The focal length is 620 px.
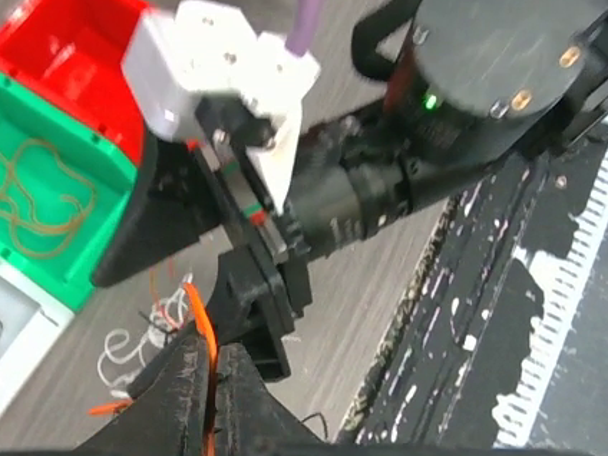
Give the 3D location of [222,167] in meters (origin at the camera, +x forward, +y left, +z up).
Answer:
(0.248, 0.033, 0.024)

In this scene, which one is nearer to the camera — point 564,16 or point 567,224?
point 564,16

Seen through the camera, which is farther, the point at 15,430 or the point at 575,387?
the point at 575,387

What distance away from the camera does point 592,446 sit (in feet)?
1.761

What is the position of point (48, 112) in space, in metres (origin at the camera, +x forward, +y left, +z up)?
(0.473, 0.202, 0.092)

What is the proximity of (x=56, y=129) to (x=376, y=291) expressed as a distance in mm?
302

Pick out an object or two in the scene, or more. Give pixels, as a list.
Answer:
- orange cable [200, 317]

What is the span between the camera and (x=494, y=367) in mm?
543

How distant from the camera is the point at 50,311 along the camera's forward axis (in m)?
0.458

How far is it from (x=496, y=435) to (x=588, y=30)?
0.391 meters

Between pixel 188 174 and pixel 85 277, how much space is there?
225mm

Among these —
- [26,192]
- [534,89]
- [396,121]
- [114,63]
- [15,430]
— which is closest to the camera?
[534,89]

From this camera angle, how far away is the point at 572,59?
0.709 ft

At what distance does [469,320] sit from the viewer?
0.555 metres

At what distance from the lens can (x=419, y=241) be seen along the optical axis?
572 mm

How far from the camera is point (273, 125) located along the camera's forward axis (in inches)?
8.37

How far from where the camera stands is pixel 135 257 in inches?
12.94

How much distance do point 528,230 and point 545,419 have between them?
16.6 centimetres
